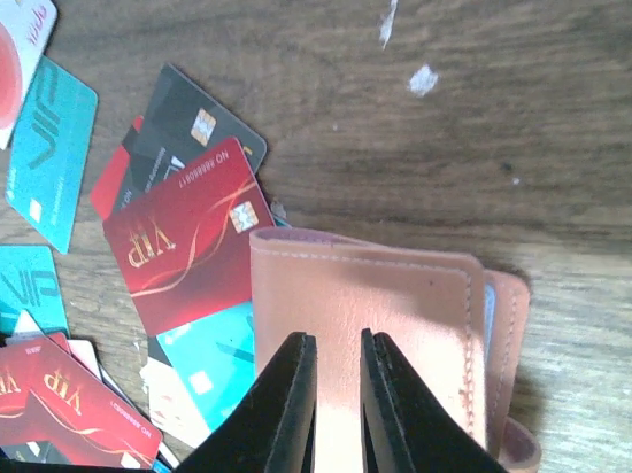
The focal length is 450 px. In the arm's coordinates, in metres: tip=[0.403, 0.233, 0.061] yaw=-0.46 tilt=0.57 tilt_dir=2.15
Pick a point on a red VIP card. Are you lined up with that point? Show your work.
Red VIP card: pixel (178, 240)
Where the gripper would land: (376, 323)
Gap right in the image ~ -0.092 m
Gap up in the image ~ 0.005 m
Image right, in the arm's axes = (cos(yaw), sin(yaw)) = (cos(-0.46), sin(-0.46)) = (0.896, -0.444)
Image up, in the arm's axes = (-sin(yaw), cos(yaw)) = (0.444, 0.896)
Move = gap right * image right + gap up * image up = -0.092 * (0.896, -0.444) + 0.005 * (0.444, 0.896) = (-0.080, 0.045) m
New position = tip + move = (0.403, 0.233) + (-0.080, 0.045) = (0.323, 0.278) m
Distance to move = sqrt((-0.080)**2 + 0.045**2) = 0.092 m
Lined up (within 0.02 m)? 0.092 >= 0.02, so no
